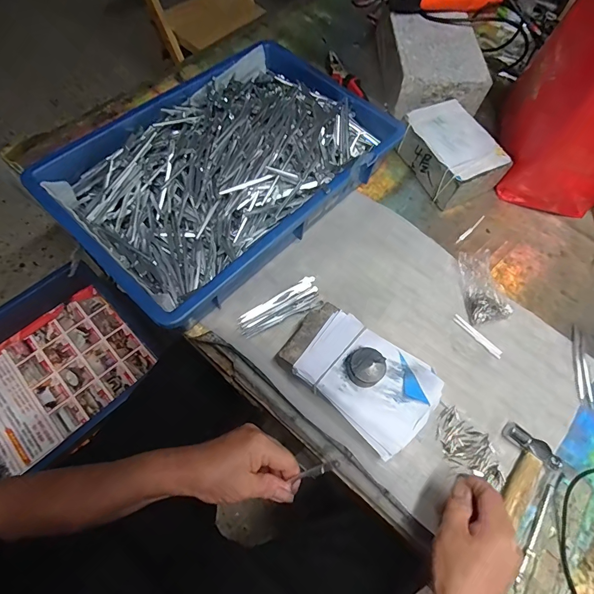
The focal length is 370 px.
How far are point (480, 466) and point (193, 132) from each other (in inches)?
20.99

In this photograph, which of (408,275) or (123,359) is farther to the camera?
(123,359)

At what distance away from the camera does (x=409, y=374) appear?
1.325 ft

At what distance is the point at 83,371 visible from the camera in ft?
2.21

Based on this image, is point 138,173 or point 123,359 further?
point 123,359

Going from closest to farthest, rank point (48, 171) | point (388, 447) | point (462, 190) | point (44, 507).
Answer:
point (44, 507), point (388, 447), point (48, 171), point (462, 190)

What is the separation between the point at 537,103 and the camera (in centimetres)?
48.4

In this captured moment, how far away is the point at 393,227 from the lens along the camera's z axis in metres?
0.53

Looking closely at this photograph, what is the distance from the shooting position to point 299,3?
0.74 m

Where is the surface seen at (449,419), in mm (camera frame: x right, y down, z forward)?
(175, 140, 428)

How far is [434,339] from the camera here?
468 millimetres

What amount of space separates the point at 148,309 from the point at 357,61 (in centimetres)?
58.0

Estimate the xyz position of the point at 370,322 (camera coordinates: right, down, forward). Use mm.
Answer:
(93, 33, 472)

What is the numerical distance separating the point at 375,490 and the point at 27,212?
1.14 m

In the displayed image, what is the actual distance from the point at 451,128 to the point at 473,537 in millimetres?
501

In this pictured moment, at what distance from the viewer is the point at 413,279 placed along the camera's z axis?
1.652ft

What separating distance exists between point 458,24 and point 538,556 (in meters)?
0.77

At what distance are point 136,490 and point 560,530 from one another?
41.9 centimetres

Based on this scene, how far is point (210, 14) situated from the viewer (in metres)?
1.04

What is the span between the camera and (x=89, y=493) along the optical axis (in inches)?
11.92

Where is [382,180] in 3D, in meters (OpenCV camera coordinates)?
(0.130, -0.179, 0.572)

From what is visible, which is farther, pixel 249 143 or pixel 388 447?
pixel 249 143

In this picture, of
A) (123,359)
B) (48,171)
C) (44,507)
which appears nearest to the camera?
(44,507)
